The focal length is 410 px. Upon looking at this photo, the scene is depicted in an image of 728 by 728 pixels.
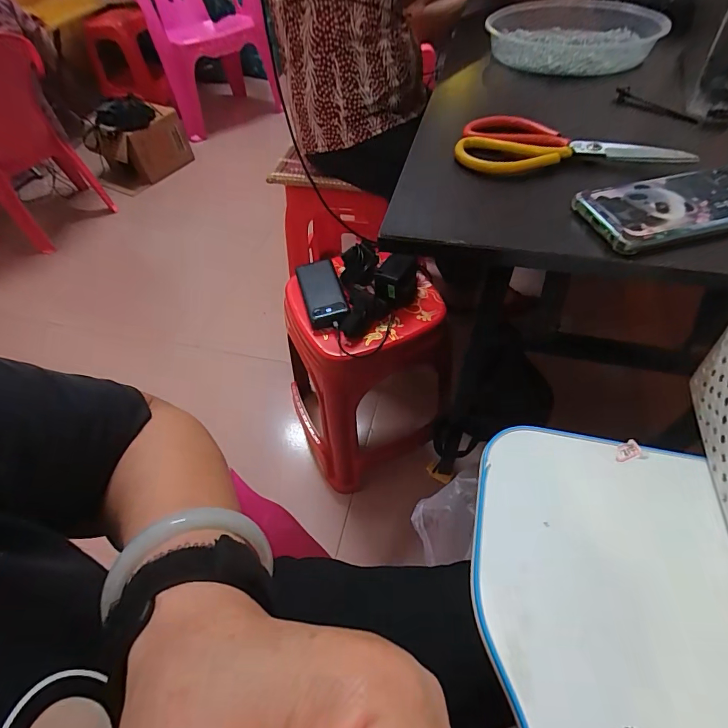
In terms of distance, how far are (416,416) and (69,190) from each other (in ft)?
7.544

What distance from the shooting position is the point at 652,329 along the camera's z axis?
537 mm

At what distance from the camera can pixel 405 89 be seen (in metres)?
0.889

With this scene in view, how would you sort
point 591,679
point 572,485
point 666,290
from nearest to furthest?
point 591,679
point 572,485
point 666,290

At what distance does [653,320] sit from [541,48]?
42.7 cm

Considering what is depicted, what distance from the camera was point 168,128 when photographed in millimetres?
2115

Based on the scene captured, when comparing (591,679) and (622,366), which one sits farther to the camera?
(622,366)

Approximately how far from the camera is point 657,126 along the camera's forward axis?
1.607 ft

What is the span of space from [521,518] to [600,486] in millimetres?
71

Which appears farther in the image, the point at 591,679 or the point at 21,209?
the point at 21,209

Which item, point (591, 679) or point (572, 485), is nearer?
point (591, 679)

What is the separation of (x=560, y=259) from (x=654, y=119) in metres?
0.317

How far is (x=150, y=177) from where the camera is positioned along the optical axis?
210.2cm

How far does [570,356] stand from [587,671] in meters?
0.420

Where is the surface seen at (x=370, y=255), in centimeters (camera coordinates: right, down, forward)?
(1.2, -20.5, 77.4)

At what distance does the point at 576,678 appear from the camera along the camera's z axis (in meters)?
0.243

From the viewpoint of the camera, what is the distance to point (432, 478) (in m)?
0.974

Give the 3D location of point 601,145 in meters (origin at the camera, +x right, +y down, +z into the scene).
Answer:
(0.237, -0.218, 0.406)

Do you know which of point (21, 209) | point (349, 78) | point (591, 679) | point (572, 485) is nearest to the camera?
point (591, 679)

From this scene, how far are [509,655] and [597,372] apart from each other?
44.0cm

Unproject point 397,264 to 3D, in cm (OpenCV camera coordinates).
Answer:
(5.6, -16.7, 68.6)

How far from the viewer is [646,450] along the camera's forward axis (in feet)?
1.076

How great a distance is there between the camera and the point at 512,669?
247 mm
